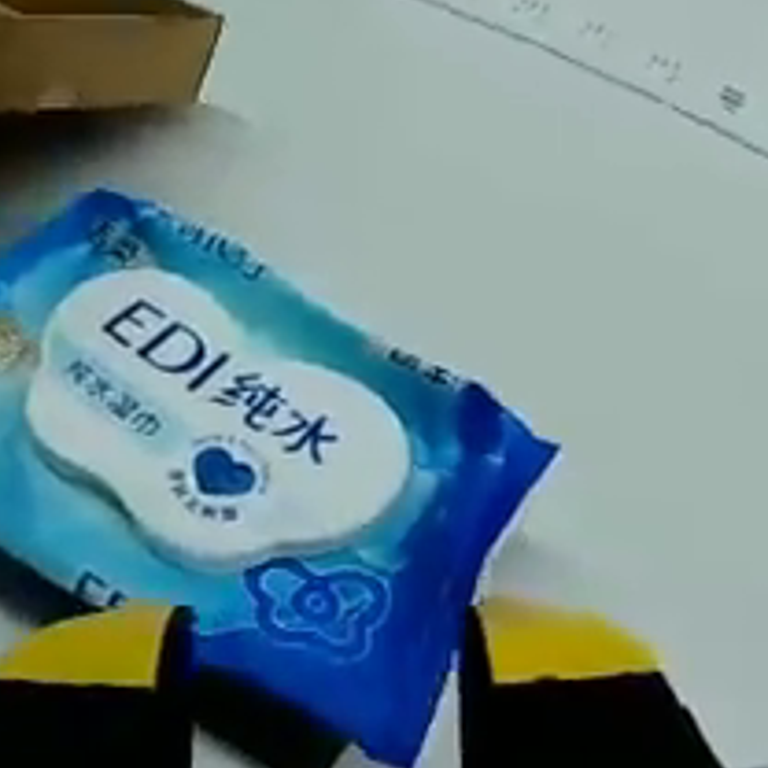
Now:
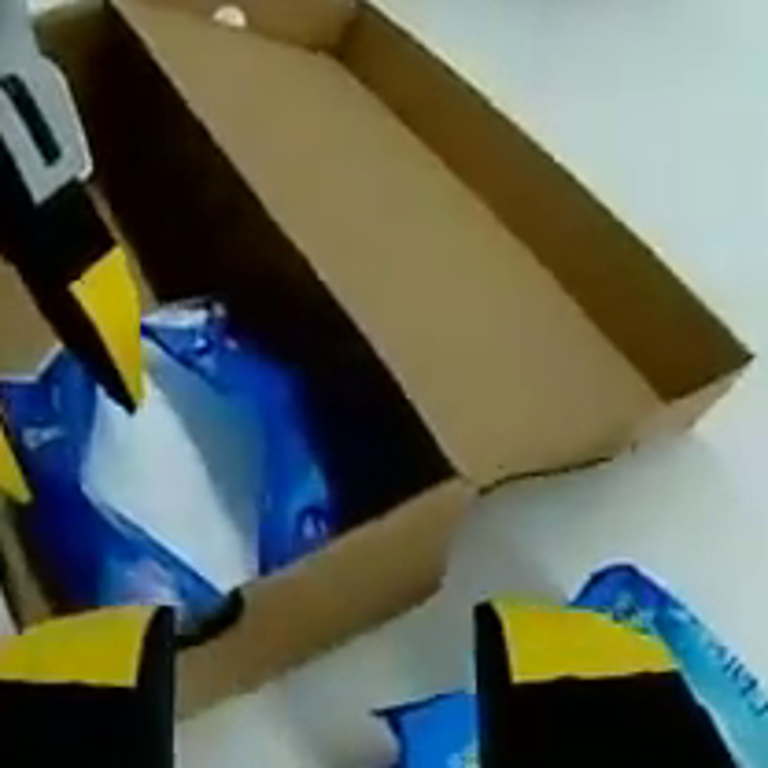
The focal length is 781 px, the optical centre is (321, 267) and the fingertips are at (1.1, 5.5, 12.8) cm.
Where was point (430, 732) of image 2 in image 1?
out of view
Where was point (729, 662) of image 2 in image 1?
[209, 242]
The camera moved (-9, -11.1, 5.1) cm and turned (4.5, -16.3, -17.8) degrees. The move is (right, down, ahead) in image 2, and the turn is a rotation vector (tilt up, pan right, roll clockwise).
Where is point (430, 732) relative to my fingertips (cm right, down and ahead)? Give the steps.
Match in image 1: out of view, so can't triangulate
Depth by eye: about 17.6 cm
Right of the camera: about 2.8 cm
Down from the camera: about 12.2 cm
From the fingertips = (right, down, depth) - fingertips = (2.8, 12.2, 17.6) - (1.1, 5.5, 12.8) = (1.7, 6.7, 4.8) cm
If I closed now, would that point be between the fingertips? no
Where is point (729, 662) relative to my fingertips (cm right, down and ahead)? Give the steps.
Match in image 1: (209, 242)
Lens distortion: too large to triangulate
Depth by eye: about 19.5 cm
Right of the camera: about 12.6 cm
Down from the camera: about 12.3 cm
From the fingertips = (right, down, depth) - fingertips = (12.6, 12.3, 19.5) - (1.1, 5.5, 12.8) = (11.5, 6.8, 6.7) cm
If I closed now, would that point be between the fingertips? no
